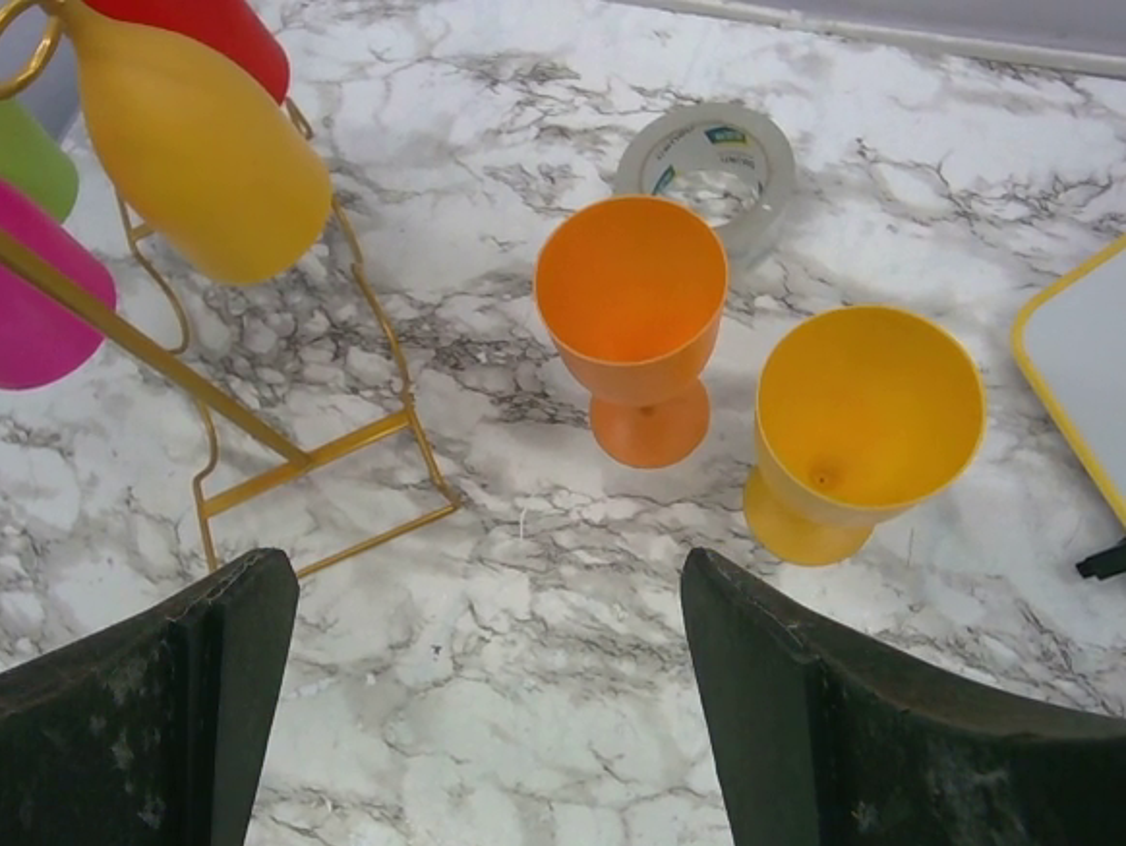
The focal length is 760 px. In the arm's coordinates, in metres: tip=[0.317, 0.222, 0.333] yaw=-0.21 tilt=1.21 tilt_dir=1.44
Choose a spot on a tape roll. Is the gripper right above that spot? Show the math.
Tape roll: pixel (707, 136)
Where the gripper would land: (625, 678)
Gap right in the picture: about 0.078 m
Gap up in the picture: about 0.336 m
Picture right, in the arm's axes = (cos(yaw), sin(yaw)) = (cos(-0.21), sin(-0.21)) = (0.978, -0.208)
Picture up, in the arm's axes = (-sin(yaw), cos(yaw)) = (0.208, 0.978)
Move = gap right * picture right + gap up * picture up = 0.078 * (0.978, -0.208) + 0.336 * (0.208, 0.978) = (0.146, 0.312) m
Goal = tip + move = (0.317, 0.222) + (0.146, 0.312) = (0.463, 0.534) m
Distance to move = sqrt(0.146^2 + 0.312^2) = 0.344 m
Lined up (within 0.02 m)? 0.344 >= 0.02, so no
